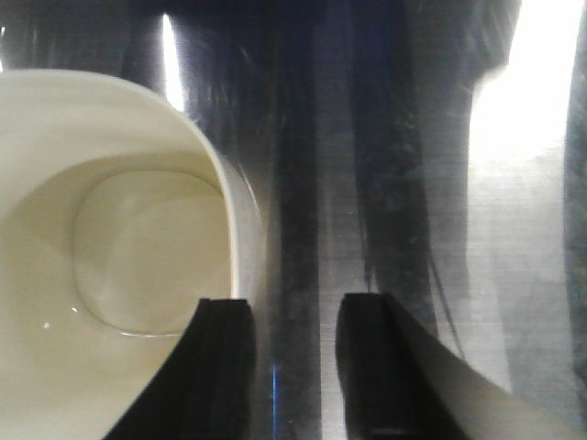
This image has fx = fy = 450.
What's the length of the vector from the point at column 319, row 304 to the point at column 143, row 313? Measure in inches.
4.1 inches
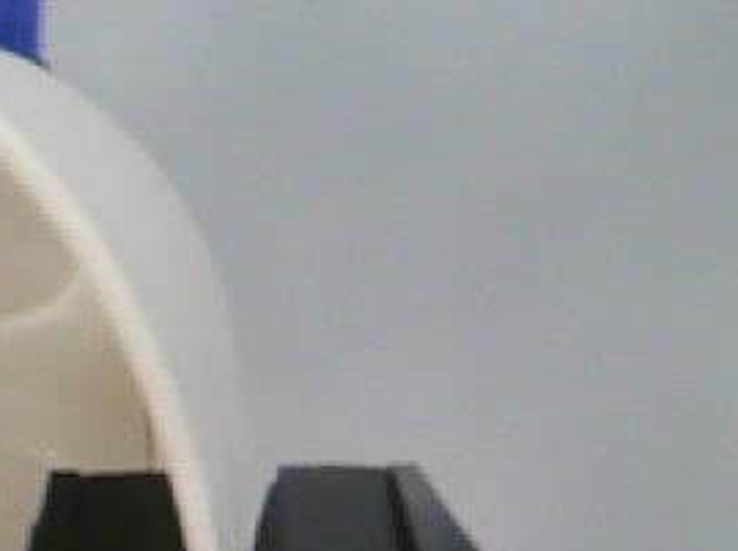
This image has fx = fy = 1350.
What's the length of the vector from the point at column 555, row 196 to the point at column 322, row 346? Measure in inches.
12.9 inches
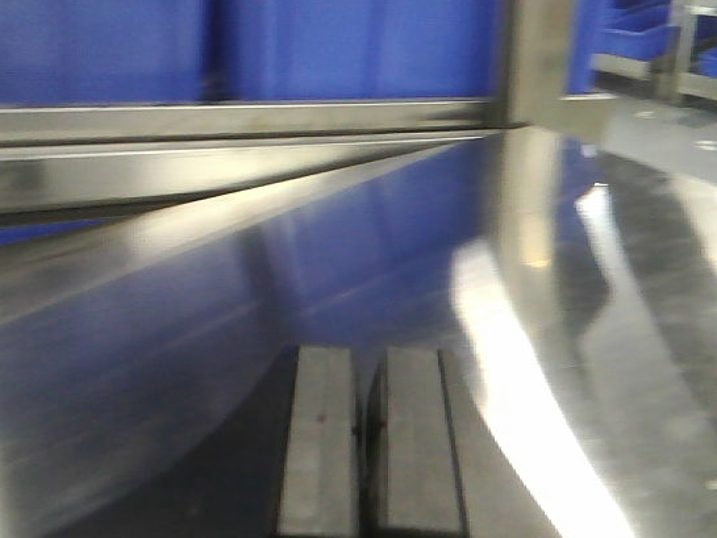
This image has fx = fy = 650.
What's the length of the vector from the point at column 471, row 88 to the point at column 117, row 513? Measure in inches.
28.4 inches
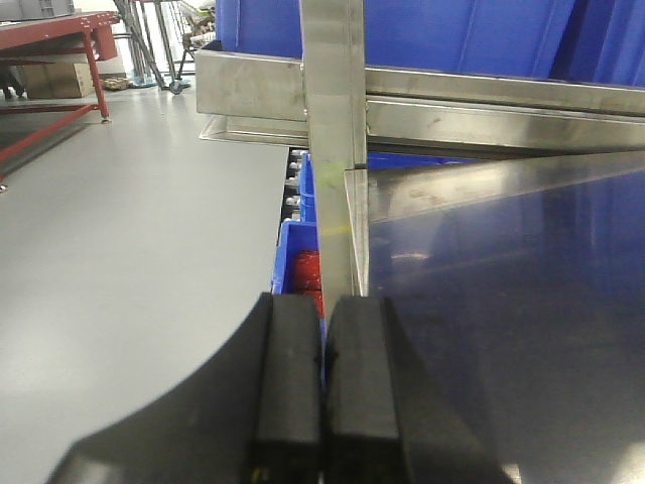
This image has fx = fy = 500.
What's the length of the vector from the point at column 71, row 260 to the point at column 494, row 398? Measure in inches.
69.4 inches
